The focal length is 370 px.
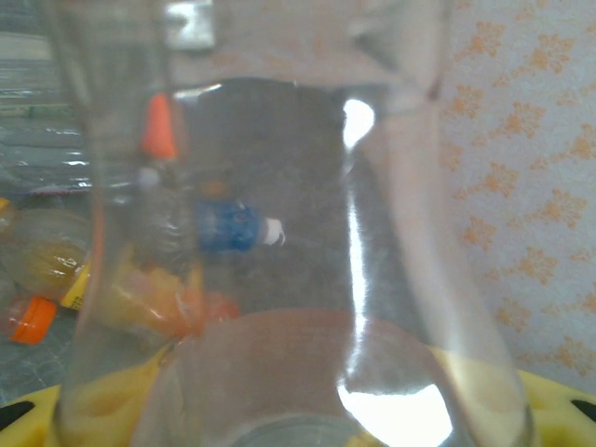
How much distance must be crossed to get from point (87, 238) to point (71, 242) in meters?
0.010

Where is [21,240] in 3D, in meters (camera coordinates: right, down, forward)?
(-0.179, 0.011, 0.239)

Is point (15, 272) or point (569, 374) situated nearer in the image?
point (15, 272)

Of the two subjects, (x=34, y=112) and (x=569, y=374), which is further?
(x=569, y=374)

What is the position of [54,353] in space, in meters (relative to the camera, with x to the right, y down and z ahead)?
(-0.179, 0.096, 0.271)

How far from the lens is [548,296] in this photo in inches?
21.50

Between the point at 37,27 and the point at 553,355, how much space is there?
2.524 ft

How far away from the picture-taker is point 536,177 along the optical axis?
0.541m

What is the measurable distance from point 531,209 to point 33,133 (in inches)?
24.55

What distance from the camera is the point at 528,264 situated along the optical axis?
1.842ft

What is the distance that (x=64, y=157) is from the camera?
11.06 inches

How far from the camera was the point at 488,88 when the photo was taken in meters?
0.574

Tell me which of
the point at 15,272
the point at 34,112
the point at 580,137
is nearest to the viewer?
the point at 15,272

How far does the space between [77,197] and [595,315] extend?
0.656m

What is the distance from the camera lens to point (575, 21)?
490 mm

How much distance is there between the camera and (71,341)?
0.920ft

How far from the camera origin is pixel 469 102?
1.959 ft

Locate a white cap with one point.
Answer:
(273,231)
